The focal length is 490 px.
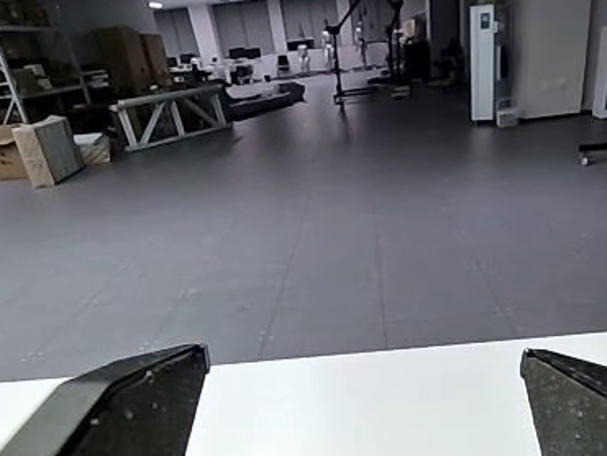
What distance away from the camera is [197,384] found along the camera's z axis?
9.3 cm

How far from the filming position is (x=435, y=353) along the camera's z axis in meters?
0.47

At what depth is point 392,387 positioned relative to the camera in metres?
0.44

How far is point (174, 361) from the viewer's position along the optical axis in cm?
8.6

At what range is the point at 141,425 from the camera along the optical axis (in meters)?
0.07

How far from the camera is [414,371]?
45.5 centimetres
